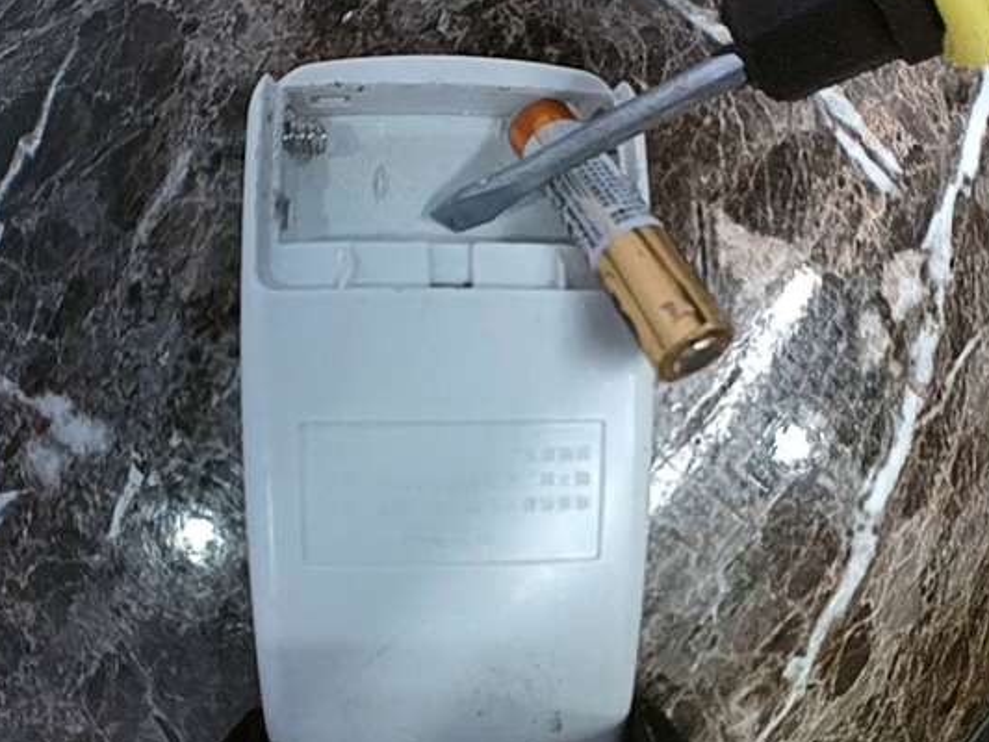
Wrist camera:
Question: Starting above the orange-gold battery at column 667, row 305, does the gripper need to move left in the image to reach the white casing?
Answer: yes

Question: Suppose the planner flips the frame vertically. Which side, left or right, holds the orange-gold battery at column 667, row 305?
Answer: right

